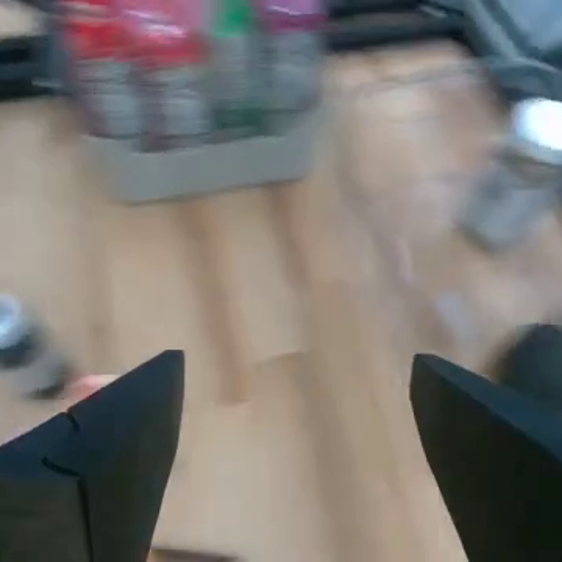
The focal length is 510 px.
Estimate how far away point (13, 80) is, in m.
0.464
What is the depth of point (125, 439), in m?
0.072
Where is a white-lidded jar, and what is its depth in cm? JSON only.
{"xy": [553, 135], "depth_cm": 30.7}
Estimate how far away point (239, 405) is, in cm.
33.6
